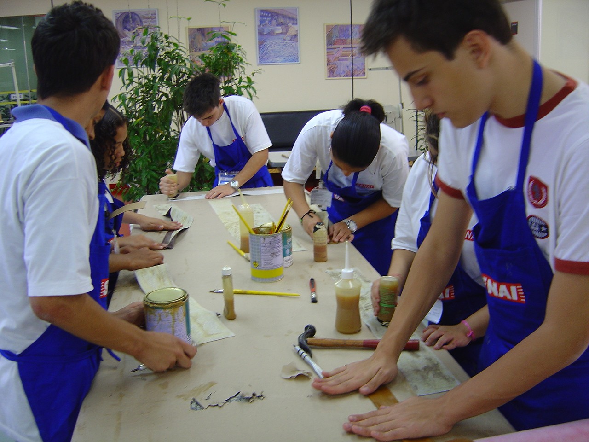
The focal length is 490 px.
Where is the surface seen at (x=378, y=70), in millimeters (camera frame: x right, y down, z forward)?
(1189, -2116, 6855)

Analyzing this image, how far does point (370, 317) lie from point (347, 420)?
19.6 inches

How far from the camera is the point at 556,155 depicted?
35.4 inches

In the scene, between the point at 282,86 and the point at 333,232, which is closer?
the point at 333,232

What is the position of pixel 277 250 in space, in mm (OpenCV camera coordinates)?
(-60, 106, 1737)

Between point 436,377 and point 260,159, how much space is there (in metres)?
2.48

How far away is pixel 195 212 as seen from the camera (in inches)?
110

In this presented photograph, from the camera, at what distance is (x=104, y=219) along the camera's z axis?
151 cm

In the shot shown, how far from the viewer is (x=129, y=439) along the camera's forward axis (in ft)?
3.18

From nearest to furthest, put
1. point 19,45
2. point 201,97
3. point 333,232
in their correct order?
point 333,232 < point 201,97 < point 19,45

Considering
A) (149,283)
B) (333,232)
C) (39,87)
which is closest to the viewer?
(39,87)

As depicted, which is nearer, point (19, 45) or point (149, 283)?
point (149, 283)

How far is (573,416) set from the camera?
3.58 feet

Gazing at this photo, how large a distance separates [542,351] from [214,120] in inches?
110

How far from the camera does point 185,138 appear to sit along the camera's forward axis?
3541mm

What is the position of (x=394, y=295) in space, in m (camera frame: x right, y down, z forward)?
(0.29, 0.22, 1.42)

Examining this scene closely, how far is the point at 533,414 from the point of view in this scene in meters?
1.12

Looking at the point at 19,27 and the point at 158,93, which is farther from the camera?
the point at 19,27

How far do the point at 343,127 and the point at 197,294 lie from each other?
994 millimetres

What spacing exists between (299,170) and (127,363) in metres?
1.60

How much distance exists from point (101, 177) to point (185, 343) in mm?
1047

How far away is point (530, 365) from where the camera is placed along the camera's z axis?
0.92 metres

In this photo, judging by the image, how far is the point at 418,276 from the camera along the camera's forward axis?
128cm
